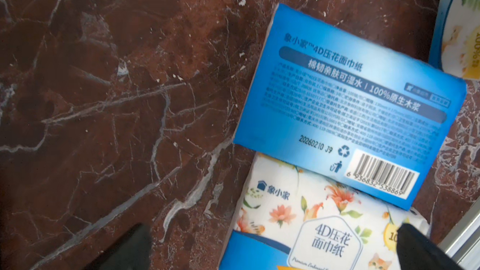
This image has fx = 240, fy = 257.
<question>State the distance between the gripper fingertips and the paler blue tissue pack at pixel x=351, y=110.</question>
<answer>8.6 cm</answer>
